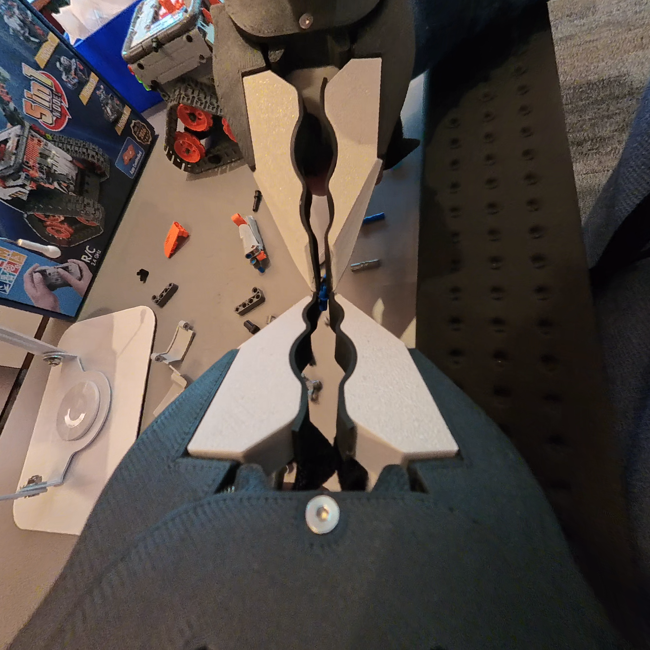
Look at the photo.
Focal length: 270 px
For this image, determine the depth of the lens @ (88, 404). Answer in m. 0.291 m from the camera.
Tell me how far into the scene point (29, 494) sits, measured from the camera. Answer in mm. It's roughly 254 mm from the lens.
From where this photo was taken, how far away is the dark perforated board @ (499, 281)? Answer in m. The depth is 0.176 m.
